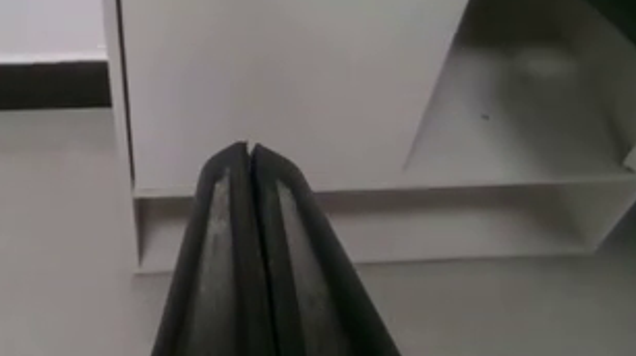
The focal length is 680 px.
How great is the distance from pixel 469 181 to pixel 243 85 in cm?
22.3

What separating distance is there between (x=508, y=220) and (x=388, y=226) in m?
0.124

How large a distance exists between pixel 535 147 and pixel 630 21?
26.1cm

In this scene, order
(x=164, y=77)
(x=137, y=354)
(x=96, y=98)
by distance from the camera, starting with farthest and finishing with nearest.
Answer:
(x=96, y=98), (x=137, y=354), (x=164, y=77)

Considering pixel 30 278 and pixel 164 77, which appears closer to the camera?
pixel 164 77

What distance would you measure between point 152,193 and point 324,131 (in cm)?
14.3

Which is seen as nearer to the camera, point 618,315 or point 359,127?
point 359,127

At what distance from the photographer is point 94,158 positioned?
2.232ft

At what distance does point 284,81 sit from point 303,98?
0.022m

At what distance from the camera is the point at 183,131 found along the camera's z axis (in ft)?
1.574

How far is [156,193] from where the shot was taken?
52.4 centimetres

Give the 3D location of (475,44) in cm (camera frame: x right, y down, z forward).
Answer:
(14.5, -12.8, 68.7)

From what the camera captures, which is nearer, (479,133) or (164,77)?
(164,77)

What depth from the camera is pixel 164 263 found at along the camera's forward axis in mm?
610

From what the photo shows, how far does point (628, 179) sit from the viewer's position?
613 mm

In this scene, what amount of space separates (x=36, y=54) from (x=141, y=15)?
1.067 feet

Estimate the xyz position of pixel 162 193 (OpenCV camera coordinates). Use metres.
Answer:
(-0.125, 0.012, 0.526)

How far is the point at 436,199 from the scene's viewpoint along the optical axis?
70.0 cm

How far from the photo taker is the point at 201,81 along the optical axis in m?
0.449

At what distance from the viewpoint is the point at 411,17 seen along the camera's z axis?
1.474ft

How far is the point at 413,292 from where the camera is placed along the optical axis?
664mm

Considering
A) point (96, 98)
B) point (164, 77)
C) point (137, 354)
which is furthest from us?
point (96, 98)

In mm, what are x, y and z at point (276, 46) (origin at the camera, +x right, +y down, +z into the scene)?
(-29, -86, 444)
